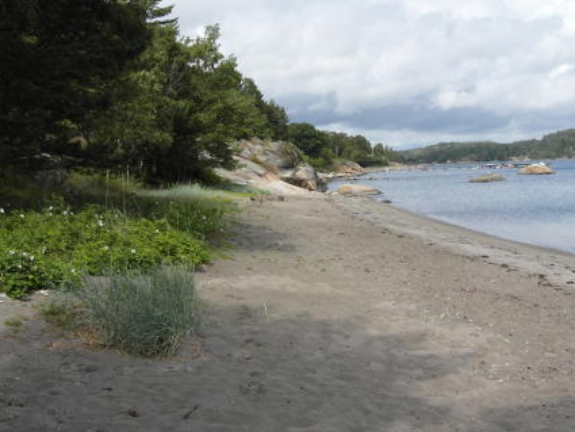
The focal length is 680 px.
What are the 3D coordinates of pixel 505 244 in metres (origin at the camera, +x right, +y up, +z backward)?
(6.91, -0.91, -21.08)

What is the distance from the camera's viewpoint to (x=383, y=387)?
6294 mm

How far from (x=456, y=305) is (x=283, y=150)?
1907 inches

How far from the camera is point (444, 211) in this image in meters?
38.0

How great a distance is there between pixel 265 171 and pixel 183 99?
50.7 feet

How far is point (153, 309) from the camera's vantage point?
6.94 meters

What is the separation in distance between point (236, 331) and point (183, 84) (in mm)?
24929

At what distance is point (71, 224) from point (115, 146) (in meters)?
5.48

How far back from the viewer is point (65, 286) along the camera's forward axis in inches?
326

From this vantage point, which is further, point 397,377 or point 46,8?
point 46,8

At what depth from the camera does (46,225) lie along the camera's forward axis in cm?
1091

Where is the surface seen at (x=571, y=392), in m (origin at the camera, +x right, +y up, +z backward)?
(2.73, -1.69, -6.26)

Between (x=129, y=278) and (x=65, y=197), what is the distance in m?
9.71

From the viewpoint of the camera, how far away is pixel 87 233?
10.4m

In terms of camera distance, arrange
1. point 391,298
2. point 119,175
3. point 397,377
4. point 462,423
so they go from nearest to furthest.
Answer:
point 462,423 < point 397,377 < point 391,298 < point 119,175

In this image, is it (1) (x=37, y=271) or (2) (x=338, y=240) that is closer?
(1) (x=37, y=271)

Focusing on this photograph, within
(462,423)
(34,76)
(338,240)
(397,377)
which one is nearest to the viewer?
(462,423)

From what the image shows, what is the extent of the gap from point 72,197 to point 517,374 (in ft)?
41.8

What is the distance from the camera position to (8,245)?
31.1ft

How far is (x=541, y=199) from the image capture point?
151ft

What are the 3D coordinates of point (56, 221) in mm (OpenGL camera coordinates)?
(-3737, -107, -11204)

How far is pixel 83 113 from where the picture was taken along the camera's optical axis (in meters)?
13.9

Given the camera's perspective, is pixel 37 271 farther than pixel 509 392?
Yes
